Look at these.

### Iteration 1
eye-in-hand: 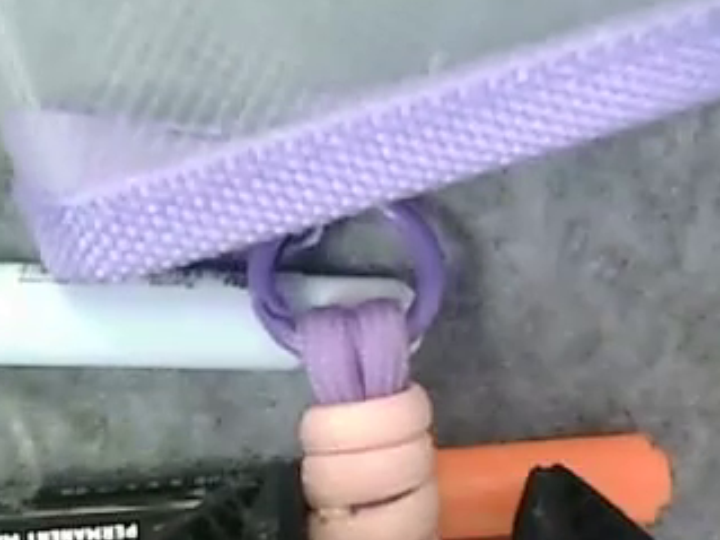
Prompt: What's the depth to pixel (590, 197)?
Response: Pixel (590, 197) sits 12.9 cm from the camera.

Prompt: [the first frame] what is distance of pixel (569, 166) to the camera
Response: Seen from the camera, pixel (569, 166) lies at a depth of 12.8 cm.


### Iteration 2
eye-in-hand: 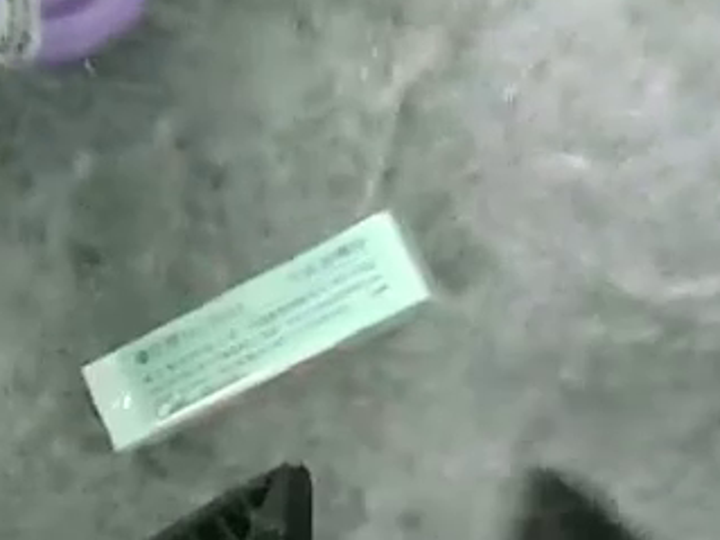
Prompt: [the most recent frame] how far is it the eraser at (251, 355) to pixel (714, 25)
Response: distance from the eraser at (251, 355) to pixel (714, 25) is roughly 9.5 cm

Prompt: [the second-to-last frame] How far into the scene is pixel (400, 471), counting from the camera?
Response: From where the picture was taken, pixel (400, 471) is about 11.4 cm away.

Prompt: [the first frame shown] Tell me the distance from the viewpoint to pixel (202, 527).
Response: Relative to the camera, pixel (202, 527) sits at a depth of 11.2 cm.

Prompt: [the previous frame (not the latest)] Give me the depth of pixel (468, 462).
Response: Pixel (468, 462) has a depth from the camera of 12.7 cm.

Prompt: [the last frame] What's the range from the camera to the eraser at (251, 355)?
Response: The z-distance from the camera to the eraser at (251, 355) is 17.7 cm.

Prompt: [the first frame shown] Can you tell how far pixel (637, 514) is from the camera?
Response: Measured from the camera, pixel (637, 514) is 12.8 cm away.

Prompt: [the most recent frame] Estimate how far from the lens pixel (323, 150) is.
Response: From where the picture was taken, pixel (323, 150) is about 18.1 cm away.

